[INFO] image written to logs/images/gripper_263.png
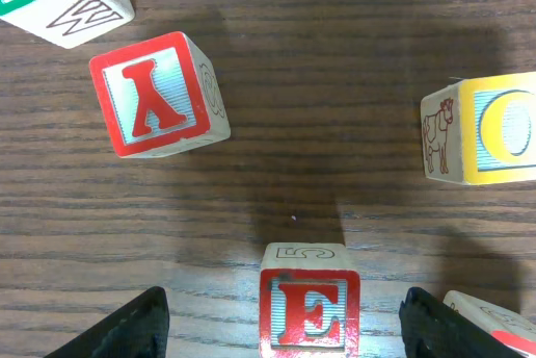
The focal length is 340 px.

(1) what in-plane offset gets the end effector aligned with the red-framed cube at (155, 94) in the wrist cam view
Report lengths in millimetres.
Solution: Approximately 35 millimeters left and 54 millimeters up.
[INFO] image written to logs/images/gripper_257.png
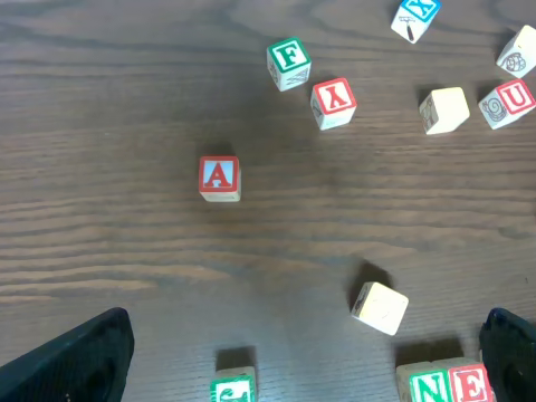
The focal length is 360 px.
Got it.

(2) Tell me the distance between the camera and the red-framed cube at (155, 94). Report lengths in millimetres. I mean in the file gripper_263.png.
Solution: 96 millimeters from the camera.
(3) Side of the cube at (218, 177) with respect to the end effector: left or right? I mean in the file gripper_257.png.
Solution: Easy: left.
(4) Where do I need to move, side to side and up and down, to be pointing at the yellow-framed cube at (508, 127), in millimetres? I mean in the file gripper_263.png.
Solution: Go 64 millimeters right and 46 millimeters up.
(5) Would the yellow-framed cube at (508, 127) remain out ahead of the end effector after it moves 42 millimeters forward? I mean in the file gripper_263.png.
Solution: no
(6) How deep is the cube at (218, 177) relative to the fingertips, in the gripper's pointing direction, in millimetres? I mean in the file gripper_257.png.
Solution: 193 millimeters in the pointing direction.
